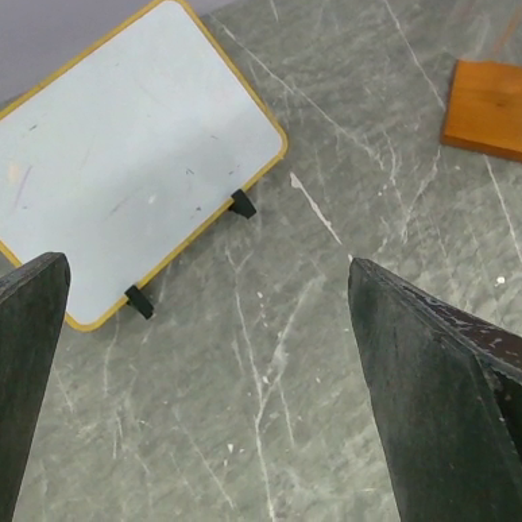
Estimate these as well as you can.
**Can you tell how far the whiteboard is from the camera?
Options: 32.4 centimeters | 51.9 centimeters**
51.9 centimeters

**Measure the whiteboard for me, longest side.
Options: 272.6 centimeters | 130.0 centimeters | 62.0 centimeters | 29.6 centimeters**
29.6 centimeters

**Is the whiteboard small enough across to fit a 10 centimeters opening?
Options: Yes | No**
No

